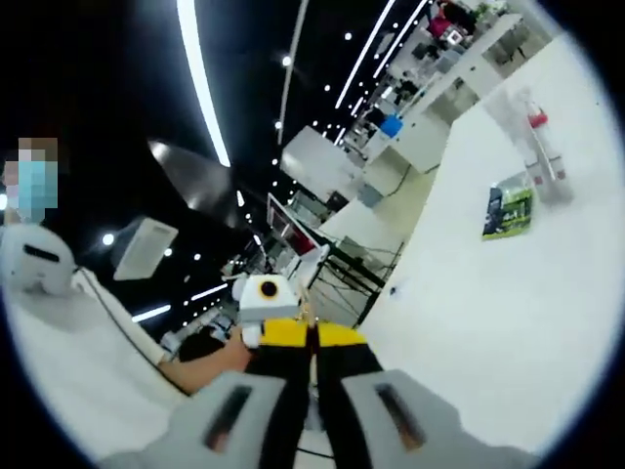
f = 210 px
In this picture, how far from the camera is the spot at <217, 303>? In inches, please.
203.2 inches
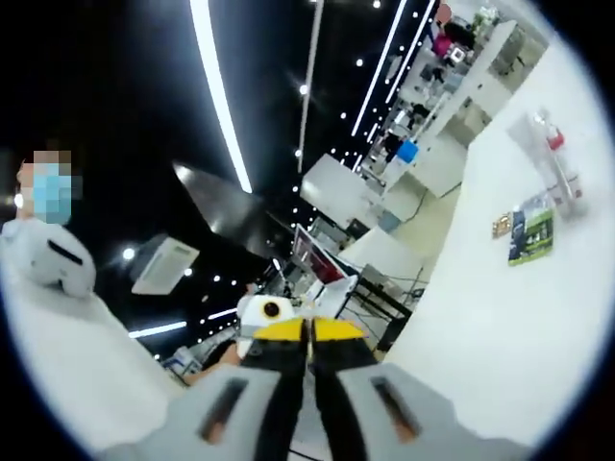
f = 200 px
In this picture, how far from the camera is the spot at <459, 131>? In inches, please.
81.6 inches
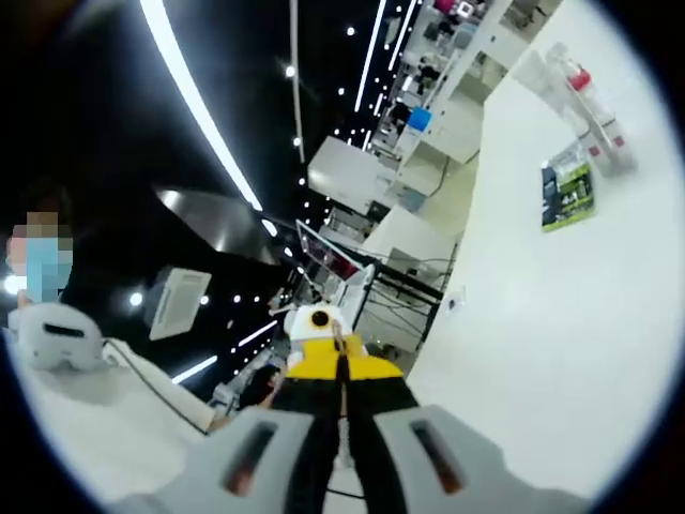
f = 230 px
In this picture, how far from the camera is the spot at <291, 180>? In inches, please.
179.1 inches
